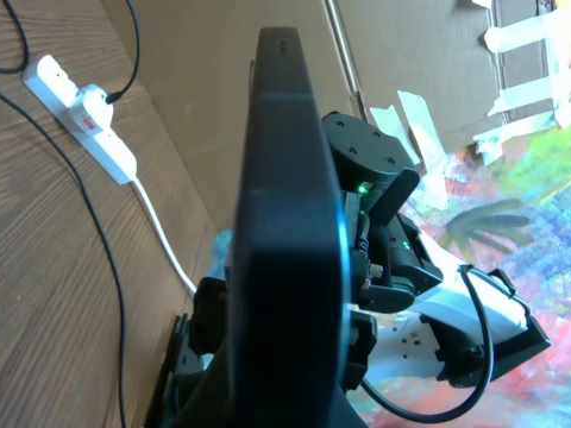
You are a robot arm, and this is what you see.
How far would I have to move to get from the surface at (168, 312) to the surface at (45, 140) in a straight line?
31 centimeters
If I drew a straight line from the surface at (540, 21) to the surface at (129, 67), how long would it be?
87 centimeters
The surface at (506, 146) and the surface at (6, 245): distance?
102 centimeters
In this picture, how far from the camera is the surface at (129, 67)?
80 centimeters
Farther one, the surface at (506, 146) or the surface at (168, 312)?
the surface at (506, 146)
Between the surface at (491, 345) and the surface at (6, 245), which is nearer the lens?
the surface at (6, 245)
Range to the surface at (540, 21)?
84 centimeters
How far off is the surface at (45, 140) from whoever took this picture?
45 centimeters
